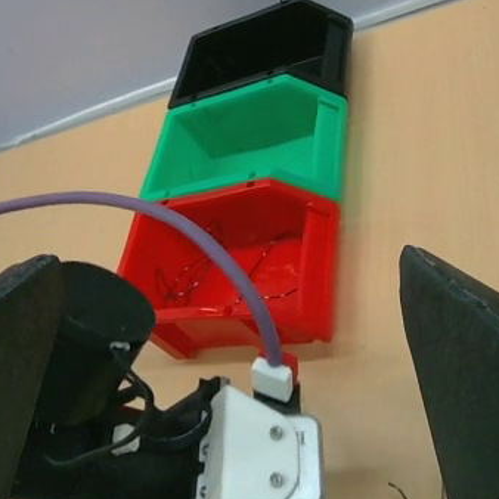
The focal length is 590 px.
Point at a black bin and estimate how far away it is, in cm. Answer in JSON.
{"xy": [297, 37], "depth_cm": 63.7}
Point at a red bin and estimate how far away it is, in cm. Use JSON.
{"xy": [278, 229], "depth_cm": 51.4}
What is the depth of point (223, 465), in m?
0.254
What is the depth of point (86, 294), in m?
0.260
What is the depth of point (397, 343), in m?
0.420
